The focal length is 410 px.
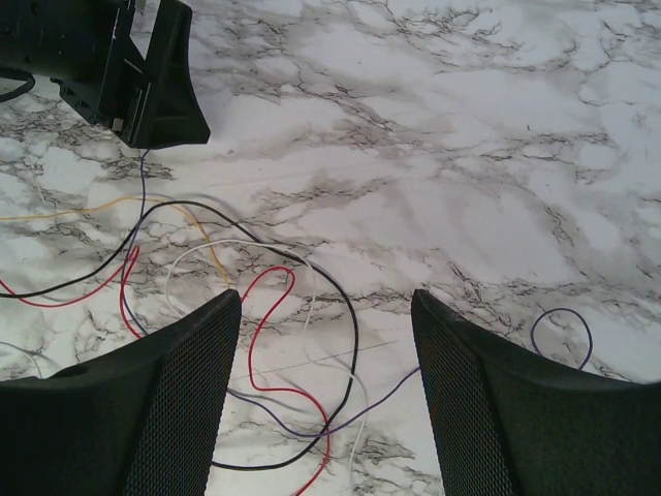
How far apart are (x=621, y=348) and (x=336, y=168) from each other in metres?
0.283

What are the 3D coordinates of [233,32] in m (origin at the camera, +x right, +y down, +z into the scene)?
(-0.099, -0.219, 0.405)

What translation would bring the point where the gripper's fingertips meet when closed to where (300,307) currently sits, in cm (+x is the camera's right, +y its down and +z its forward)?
(-2.1, 3.0, 18.8)

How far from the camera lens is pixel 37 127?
378mm

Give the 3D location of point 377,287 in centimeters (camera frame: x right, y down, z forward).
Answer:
(3.8, 3.2, 34.1)

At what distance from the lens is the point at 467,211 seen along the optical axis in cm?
35.9

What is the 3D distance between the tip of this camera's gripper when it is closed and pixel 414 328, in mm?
37

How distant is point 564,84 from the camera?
39.2 centimetres

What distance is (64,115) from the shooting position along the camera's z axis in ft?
1.251

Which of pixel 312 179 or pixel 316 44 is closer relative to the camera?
pixel 312 179

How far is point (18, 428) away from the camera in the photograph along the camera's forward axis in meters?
0.049

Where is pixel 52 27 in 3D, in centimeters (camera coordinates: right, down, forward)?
(-16.0, -12.7, 22.9)

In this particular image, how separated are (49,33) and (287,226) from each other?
20.3cm

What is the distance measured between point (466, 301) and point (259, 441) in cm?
20.0

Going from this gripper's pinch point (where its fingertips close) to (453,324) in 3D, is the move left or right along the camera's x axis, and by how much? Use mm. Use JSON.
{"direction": "right", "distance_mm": 38}

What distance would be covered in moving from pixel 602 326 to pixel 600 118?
0.648 ft

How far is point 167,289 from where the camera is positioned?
0.340 metres

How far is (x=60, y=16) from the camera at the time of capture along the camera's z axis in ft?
0.755

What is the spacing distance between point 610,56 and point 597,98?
0.173 ft

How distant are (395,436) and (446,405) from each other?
0.758 feet

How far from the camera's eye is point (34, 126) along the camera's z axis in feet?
1.240

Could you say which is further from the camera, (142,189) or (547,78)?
(547,78)

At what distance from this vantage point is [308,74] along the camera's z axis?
0.393 m

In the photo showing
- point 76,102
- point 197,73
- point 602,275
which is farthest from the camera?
point 197,73

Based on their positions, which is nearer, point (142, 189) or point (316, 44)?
point (142, 189)

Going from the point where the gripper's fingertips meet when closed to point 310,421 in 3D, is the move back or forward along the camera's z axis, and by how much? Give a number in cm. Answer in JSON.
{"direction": "forward", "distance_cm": 16.5}

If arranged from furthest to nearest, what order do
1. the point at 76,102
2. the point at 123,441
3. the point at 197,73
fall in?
1. the point at 197,73
2. the point at 76,102
3. the point at 123,441
